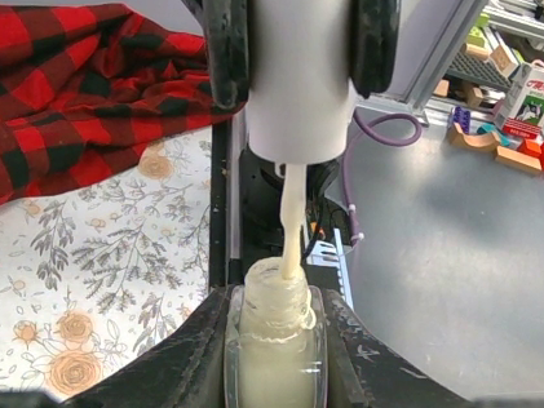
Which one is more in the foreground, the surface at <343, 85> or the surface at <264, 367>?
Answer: surface at <343, 85>
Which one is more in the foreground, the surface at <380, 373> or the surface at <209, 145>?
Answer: surface at <380, 373>
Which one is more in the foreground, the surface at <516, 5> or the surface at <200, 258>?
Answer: surface at <200, 258>
